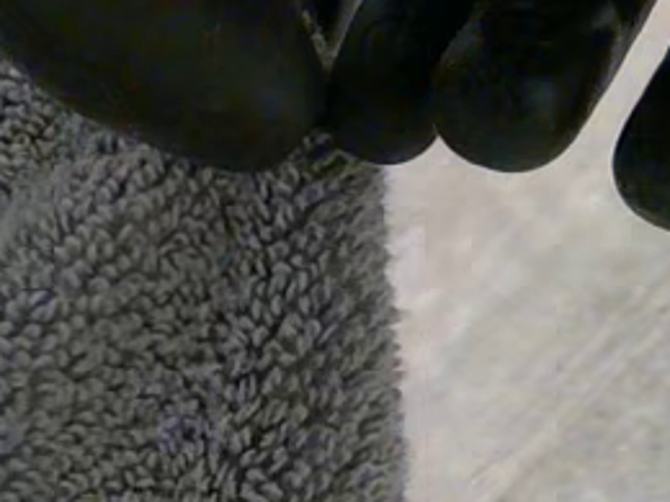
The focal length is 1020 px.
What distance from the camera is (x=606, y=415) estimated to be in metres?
0.604

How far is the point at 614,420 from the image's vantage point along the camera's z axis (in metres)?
0.601

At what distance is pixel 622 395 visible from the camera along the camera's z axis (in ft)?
1.971

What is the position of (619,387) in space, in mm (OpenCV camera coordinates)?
(171, 82, 603)

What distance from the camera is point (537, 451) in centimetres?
62.5

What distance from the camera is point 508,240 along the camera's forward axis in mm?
660

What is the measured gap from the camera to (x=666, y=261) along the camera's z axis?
0.600 metres

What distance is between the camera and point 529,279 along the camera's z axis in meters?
0.647

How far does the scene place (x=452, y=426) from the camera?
66.0 centimetres

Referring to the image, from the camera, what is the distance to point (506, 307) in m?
0.653
